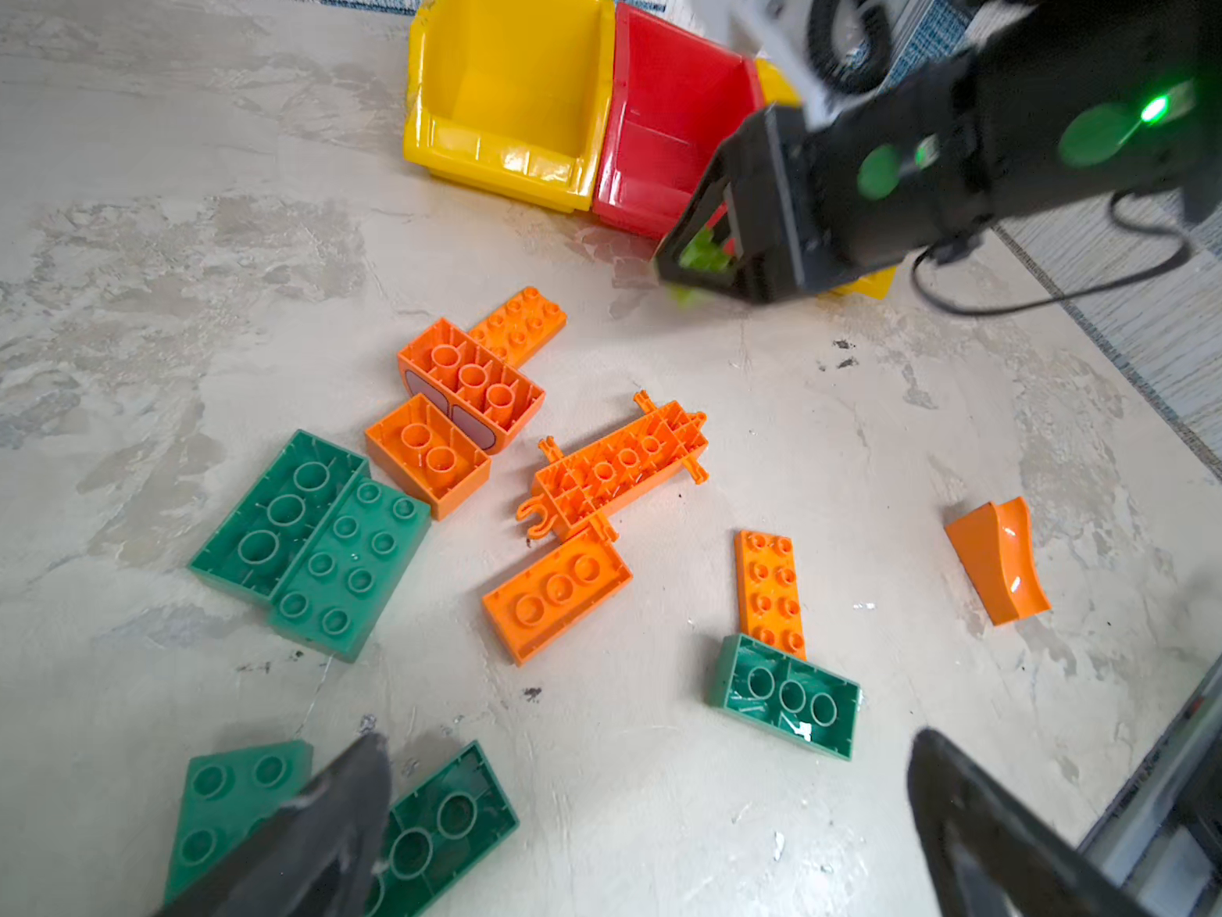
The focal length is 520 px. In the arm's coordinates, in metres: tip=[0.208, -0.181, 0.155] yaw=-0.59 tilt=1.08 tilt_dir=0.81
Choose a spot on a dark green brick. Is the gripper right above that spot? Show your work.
Dark green brick: at (440, 829)
Where the gripper would land: (531, 797)
Gap right in the picture ≈ -0.032 m
Gap up in the picture ≈ -0.009 m
Picture right, in the arm's axes = (cos(yaw), sin(yaw)) = (cos(-0.59), sin(-0.59)) = (0.831, -0.556)
Picture up, in the arm's axes = (-sin(yaw), cos(yaw)) = (0.556, 0.831)
Move = gap right × picture right + gap up × picture up = -0.032 × (0.831, -0.556) + (-0.009) × (0.556, 0.831) = (-0.032, 0.010) m
Goal = tip + move = (0.208, -0.181) + (-0.032, 0.010) = (0.176, -0.171) m
Distance to move = √((-0.032)² + 0.010²) = 0.034 m
Lined up (within 0.02 m)? 0.034 ≥ 0.02, so no
